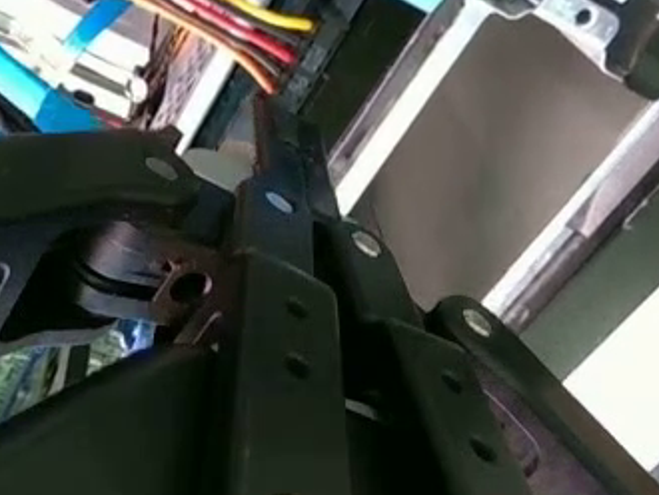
- Compared to the point at (x=266, y=142), how much farther from the lens is the point at (x=472, y=82) in mm?
- The difference in camera distance, the point at (x=472, y=82) minus the point at (x=266, y=142), is 136 mm.
- Can you tell how far the point at (x=44, y=286) is from the camera in mm?
- The camera sees the point at (x=44, y=286) at a depth of 107 mm.
- What's farther from the viewpoint: the point at (x=286, y=52) or the point at (x=374, y=434)?
- Between the point at (x=286, y=52) and the point at (x=374, y=434), the one lying at greater depth is the point at (x=286, y=52).
- Are the camera and the point at (x=346, y=250) more than 280 mm apart?
- no
- Camera-to-point at (x=132, y=236) range in mm?
- The depth of the point at (x=132, y=236) is 109 mm.
